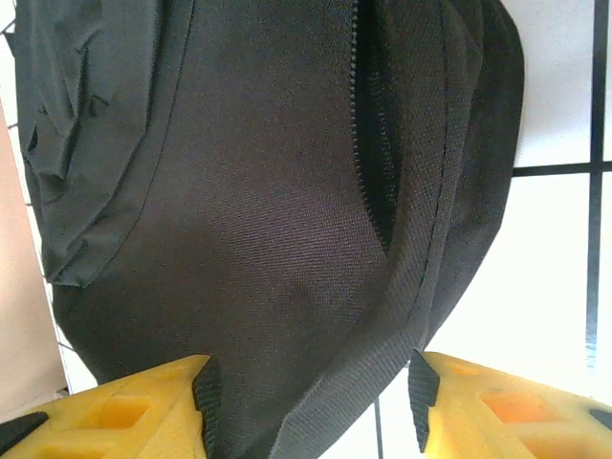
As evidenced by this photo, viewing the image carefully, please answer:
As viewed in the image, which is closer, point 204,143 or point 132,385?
point 132,385

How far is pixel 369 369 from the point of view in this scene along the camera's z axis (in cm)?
11.7

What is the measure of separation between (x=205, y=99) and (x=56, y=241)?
0.17 metres

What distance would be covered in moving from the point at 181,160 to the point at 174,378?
16.2cm

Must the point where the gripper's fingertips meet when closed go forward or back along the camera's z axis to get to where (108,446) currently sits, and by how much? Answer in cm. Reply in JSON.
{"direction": "back", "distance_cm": 3.7}

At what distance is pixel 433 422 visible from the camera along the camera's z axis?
0.08m

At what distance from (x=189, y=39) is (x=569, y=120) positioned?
182mm

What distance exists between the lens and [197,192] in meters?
0.21

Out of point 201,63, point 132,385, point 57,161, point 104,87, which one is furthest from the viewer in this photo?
point 57,161

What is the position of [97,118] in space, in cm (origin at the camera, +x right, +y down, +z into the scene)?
(-14.7, -8.1, 26.4)

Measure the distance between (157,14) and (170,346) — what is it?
18.6 centimetres

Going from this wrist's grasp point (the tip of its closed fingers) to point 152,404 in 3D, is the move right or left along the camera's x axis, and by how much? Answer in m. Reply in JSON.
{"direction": "left", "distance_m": 0.029}

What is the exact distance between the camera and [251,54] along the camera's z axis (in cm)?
17.8

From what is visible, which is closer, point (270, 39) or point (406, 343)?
point (406, 343)

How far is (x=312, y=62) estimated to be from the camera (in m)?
0.16

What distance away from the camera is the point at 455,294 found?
16.9 cm

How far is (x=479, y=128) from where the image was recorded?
5.69 inches

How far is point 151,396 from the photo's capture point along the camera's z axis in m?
0.07

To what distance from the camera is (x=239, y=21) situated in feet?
0.58

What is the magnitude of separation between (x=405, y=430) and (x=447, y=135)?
0.18m

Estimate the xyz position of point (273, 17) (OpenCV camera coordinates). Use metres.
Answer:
(-0.014, -0.096, 0.166)

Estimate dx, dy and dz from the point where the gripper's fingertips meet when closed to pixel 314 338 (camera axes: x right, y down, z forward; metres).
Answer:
(0.002, 0.012, 0.076)

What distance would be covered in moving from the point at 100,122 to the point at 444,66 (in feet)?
0.80

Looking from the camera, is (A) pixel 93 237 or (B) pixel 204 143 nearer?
(B) pixel 204 143

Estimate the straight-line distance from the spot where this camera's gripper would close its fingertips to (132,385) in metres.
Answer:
0.04

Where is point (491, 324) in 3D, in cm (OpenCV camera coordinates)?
(8.6, 4.2, 17.3)

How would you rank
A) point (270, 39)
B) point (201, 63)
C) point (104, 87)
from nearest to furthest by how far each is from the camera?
point (270, 39)
point (201, 63)
point (104, 87)
